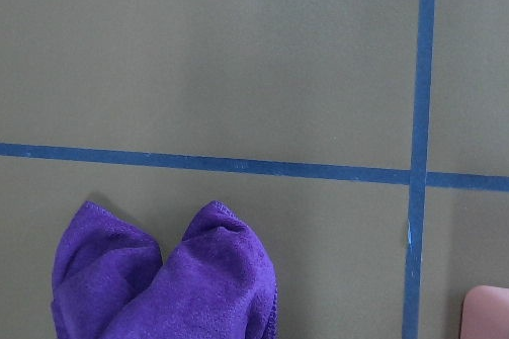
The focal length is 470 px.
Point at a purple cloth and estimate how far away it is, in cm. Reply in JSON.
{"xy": [195, 317], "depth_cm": 28.0}
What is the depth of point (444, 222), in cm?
31.5
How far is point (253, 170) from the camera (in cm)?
34.0
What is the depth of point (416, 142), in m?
0.320
